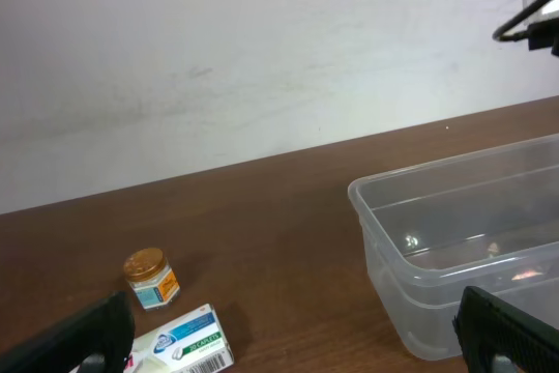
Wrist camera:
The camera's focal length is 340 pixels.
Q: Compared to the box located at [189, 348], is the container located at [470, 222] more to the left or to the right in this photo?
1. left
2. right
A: 2
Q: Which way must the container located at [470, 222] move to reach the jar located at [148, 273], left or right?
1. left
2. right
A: 1
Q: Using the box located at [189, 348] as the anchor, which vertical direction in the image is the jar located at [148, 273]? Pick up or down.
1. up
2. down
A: 1
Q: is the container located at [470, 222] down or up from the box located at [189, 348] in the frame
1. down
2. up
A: 2
